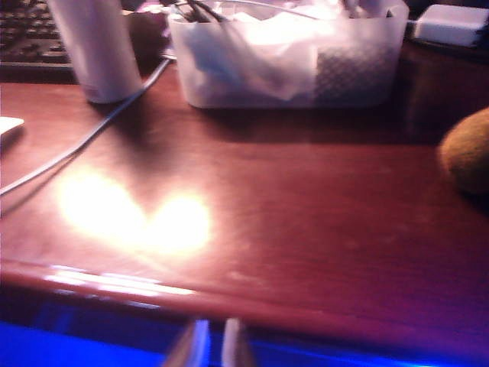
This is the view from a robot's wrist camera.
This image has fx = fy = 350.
### Pushing it toward the image centre, which direction does the kiwi seen at <467, 157> go: left or right?
left

### If you had to nudge the kiwi seen at <467, 157> into the gripper's reach, which direction, left or right, in the camera frame would you nudge it?
left

